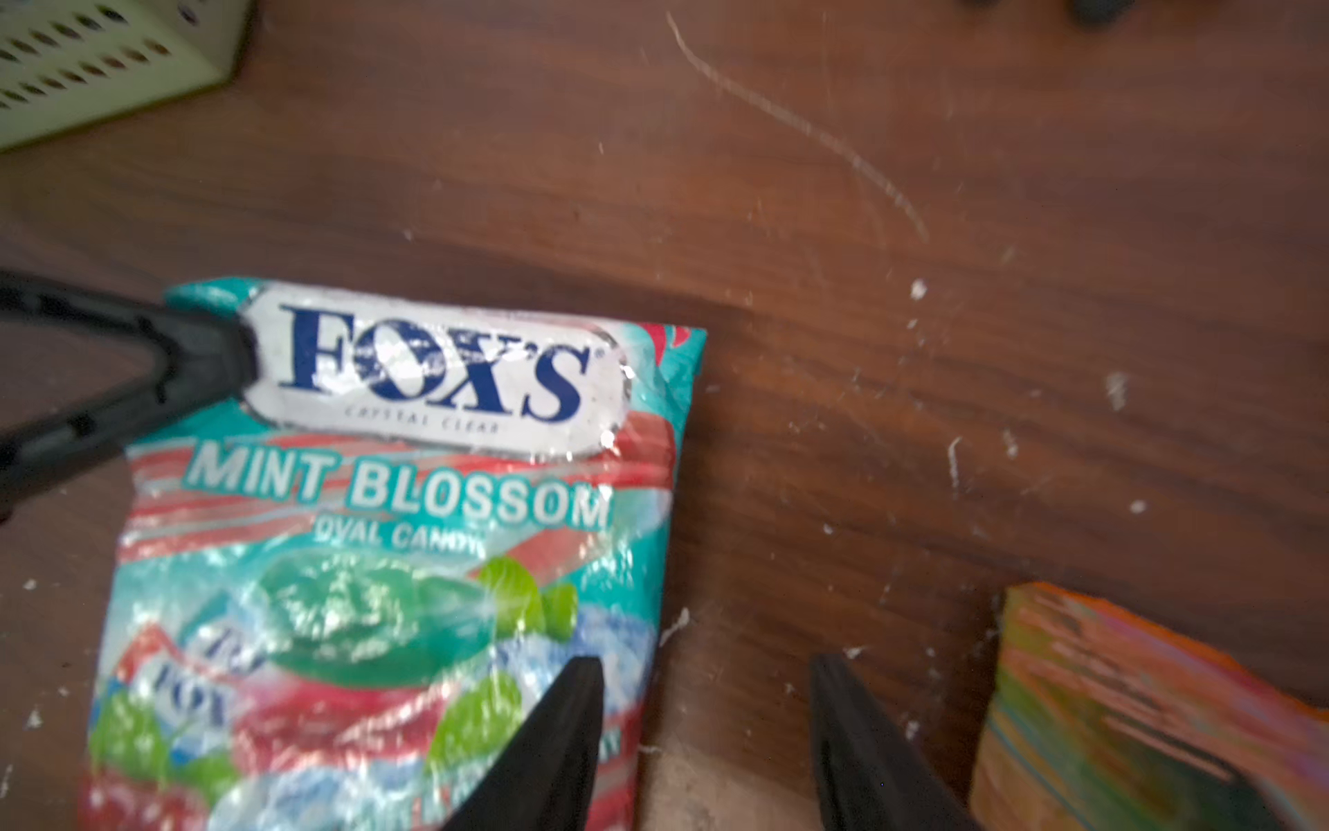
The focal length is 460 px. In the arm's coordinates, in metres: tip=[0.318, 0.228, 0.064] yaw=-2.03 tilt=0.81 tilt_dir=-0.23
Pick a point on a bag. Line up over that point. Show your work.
Bag: pixel (399, 526)
Where the gripper would land: (721, 654)
Offset right in the image ≈ -0.070 m
Offset up in the image ≈ 0.029 m
Image right, in the arm's axes = (cos(yaw), sin(yaw)) = (cos(-2.03), sin(-2.03)) = (-0.443, -0.896)
Image up, in the arm's axes = (-sin(yaw), cos(yaw)) = (0.896, -0.443)
Move = offset right × image right + offset up × image up = -0.070 × (-0.443, -0.896) + 0.029 × (0.896, -0.443) = (0.057, 0.050) m
Goal = tip + move = (0.318, 0.228) + (0.057, 0.050) = (0.375, 0.278) m
Length of the move = √(0.057² + 0.050²) = 0.076 m
Already lined up (within 0.02 m)? 0.076 ≥ 0.02, so no
